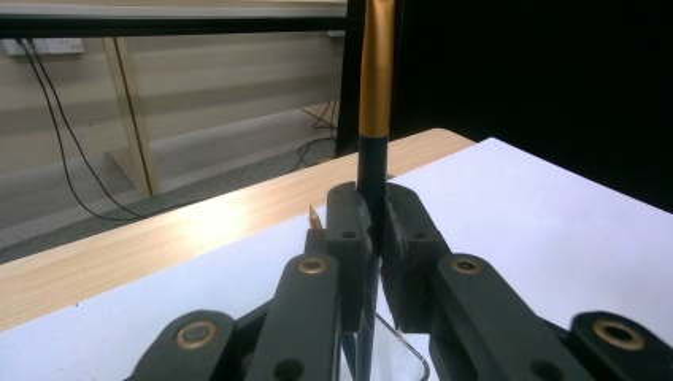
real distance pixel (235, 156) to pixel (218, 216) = 148.0 centimetres
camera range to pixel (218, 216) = 37.4 centimetres
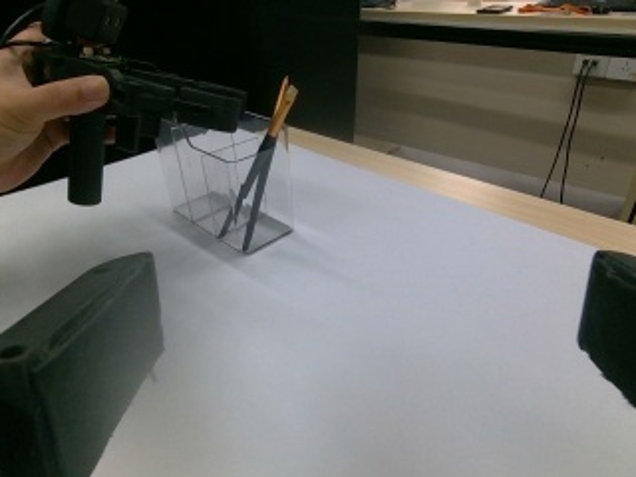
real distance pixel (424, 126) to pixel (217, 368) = 152.5 centimetres
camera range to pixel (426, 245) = 37.1 centimetres
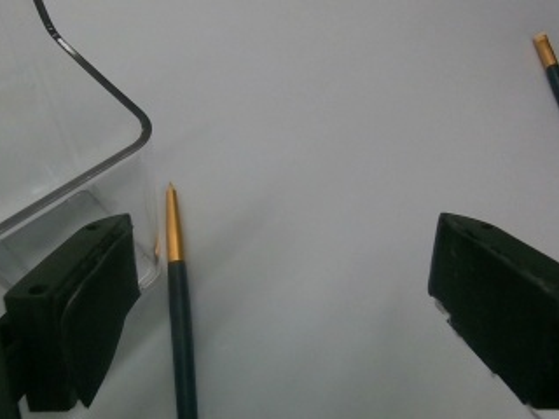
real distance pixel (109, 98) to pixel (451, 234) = 17.6 centimetres
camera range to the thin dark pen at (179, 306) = 14.4 centimetres
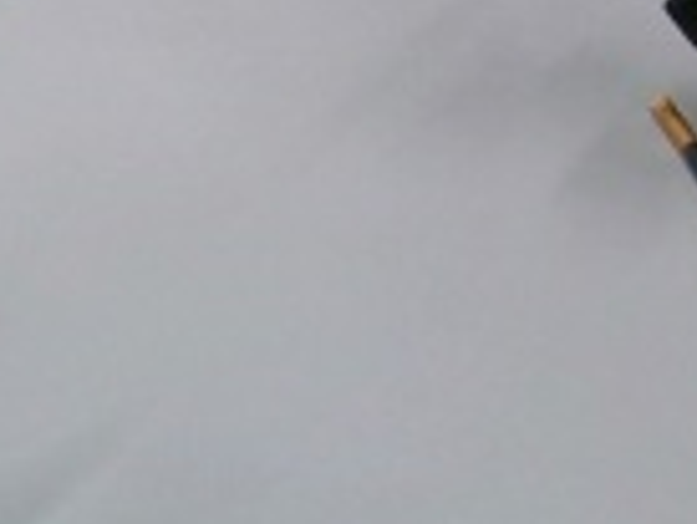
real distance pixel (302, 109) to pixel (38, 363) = 17.2 centimetres
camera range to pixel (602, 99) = 46.0 centimetres
